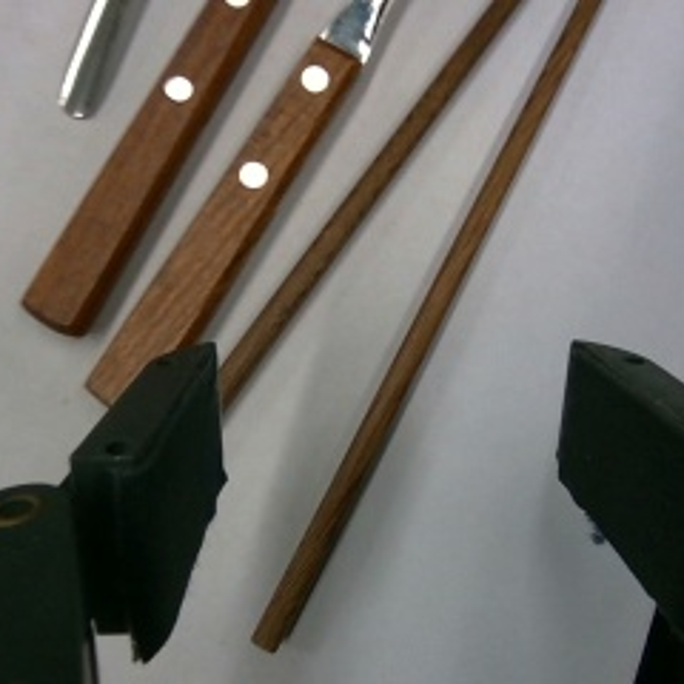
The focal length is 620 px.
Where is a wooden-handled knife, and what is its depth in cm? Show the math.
Position in the image: (189, 289)
Edges: (221, 184), (268, 216)
Size in the image = sqrt((268 - 221)^2 + (216 - 184)^2) = 57 px
Physical size ≈ 1.3 cm
Depth = focal length * physical size / size in the image = 620 * 1.3 / 57 = 14.1 cm
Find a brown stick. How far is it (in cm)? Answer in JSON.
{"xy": [357, 468], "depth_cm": 14.2}
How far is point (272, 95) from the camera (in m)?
0.152
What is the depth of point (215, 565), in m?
0.141
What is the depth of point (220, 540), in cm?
14.2
